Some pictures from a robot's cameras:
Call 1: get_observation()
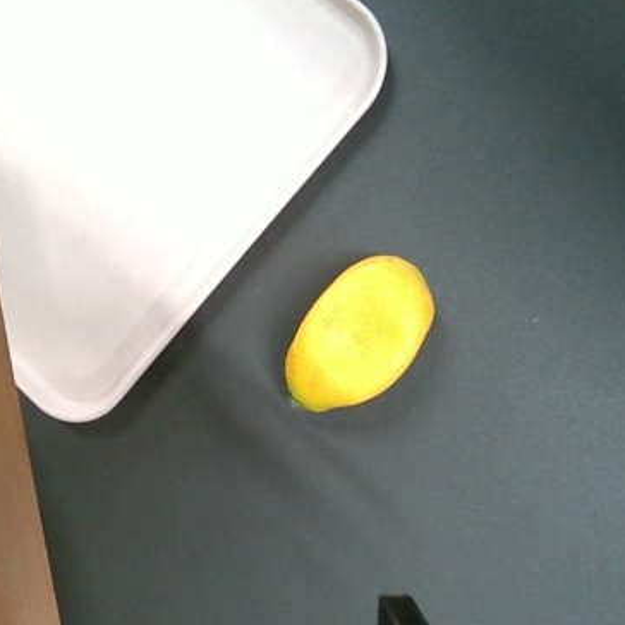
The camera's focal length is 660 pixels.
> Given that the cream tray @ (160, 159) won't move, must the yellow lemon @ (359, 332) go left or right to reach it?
Left.
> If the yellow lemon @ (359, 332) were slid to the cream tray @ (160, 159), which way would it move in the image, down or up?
Up.
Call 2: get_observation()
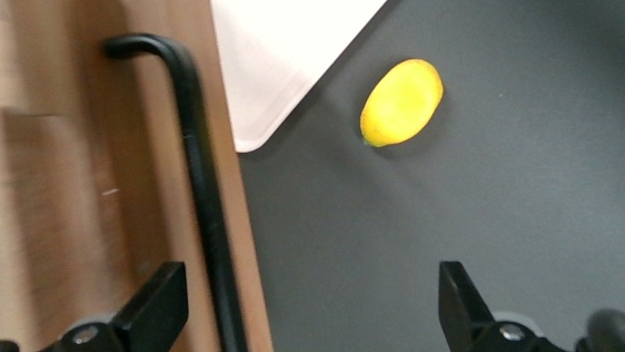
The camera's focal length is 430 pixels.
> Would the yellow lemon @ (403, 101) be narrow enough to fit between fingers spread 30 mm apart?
No.
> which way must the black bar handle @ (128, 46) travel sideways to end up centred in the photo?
Right.
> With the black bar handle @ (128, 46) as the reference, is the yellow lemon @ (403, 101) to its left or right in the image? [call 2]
Right.
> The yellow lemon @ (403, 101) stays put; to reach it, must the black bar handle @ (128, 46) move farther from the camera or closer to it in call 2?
Farther.
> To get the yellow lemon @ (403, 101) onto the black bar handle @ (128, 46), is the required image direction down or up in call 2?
Up.
